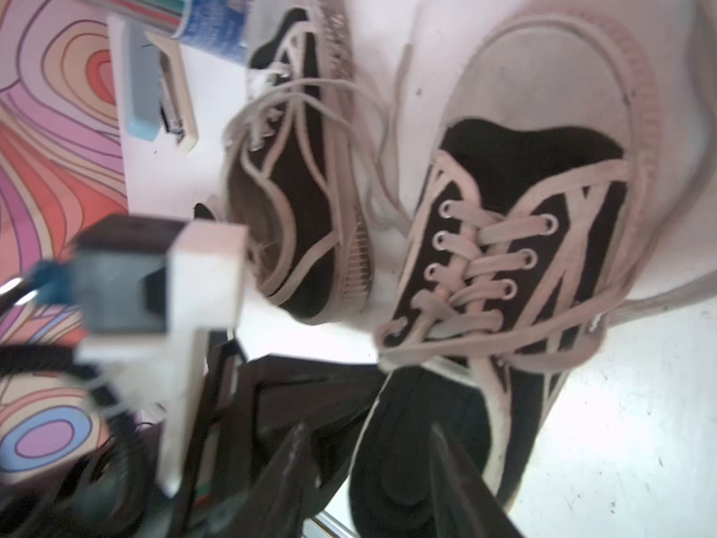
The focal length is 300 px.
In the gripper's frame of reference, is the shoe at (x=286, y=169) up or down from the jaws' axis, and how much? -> up: 5 centimeters
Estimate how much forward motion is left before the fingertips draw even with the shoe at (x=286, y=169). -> 14 centimeters
